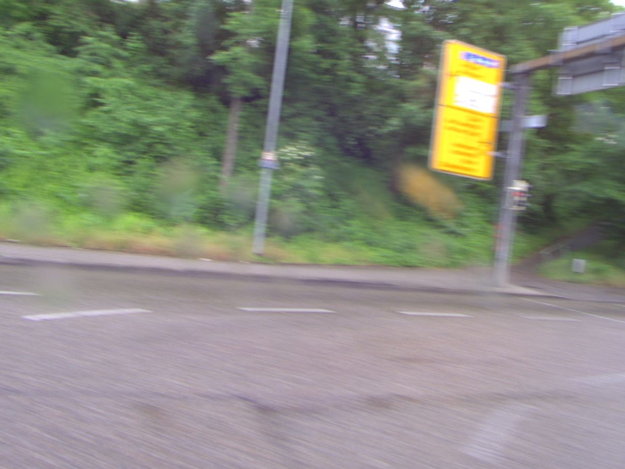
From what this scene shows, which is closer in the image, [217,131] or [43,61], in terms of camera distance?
[43,61]

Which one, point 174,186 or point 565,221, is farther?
point 565,221

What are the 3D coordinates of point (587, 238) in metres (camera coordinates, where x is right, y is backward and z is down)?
(14.42, -26.85, 0.19)

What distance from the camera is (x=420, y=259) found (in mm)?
17332

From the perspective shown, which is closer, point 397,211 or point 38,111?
point 38,111

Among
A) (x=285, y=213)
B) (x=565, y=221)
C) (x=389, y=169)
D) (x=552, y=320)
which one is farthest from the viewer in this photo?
(x=565, y=221)

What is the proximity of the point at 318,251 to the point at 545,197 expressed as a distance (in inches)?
601

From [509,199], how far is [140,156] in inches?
456

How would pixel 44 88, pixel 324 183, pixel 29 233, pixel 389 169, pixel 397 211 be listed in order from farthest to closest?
pixel 389 169 → pixel 397 211 → pixel 324 183 → pixel 44 88 → pixel 29 233

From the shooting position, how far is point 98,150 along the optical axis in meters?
17.6

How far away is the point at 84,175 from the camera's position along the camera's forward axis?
1512 centimetres

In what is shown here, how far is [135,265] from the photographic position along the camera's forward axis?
417 inches

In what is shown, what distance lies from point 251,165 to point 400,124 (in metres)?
5.57

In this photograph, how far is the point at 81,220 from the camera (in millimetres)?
13574

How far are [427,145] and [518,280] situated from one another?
5.60m

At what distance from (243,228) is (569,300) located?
32.7 feet

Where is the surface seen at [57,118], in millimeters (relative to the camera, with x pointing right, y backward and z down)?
(-8860, -17393, -3880)

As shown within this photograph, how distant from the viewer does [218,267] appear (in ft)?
37.9

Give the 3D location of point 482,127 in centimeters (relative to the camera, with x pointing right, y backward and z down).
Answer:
(488, -1459, -295)

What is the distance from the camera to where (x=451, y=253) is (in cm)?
1861

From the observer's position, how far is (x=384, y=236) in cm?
1812

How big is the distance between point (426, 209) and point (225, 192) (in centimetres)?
904

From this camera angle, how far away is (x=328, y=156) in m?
20.4
